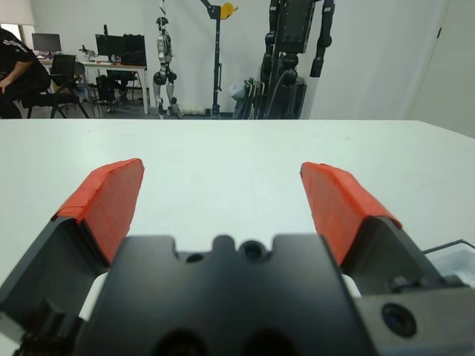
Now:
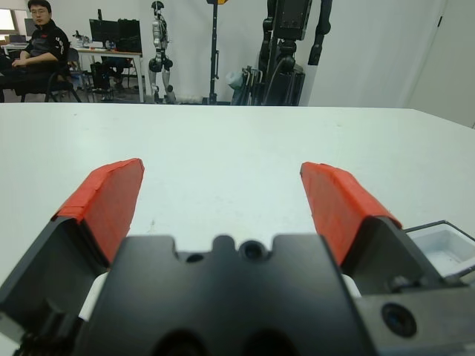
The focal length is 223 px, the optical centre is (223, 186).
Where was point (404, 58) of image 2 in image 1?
[404, 69]
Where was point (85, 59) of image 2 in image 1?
[91, 73]
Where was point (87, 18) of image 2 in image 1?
[93, 33]
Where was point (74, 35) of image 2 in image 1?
[80, 49]
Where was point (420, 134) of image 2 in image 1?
[427, 147]
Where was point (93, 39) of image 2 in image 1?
[99, 53]
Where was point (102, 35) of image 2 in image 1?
[107, 49]
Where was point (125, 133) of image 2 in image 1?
[136, 148]
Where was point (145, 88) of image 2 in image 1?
[150, 100]
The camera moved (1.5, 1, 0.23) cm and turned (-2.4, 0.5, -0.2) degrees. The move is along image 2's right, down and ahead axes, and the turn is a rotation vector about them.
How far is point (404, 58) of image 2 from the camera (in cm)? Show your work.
Match in image 1: (404, 69)
Lens distortion: small
With the camera's turn undone = (404, 69) rotated by (2.4, -0.5, 0.2) degrees = (405, 58)
Disparity in x = 405 - 404 = 1 px, too small to triangulate
Depth ~ 266.0 cm
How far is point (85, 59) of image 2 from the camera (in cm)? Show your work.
Match in image 1: (91, 73)
Lens distortion: small
With the camera's turn undone = (91, 73) rotated by (2.4, -0.5, 0.2) degrees = (86, 60)
Disparity in x = 86 - 85 = 1 px, too small to triangulate
Depth ~ 366.3 cm
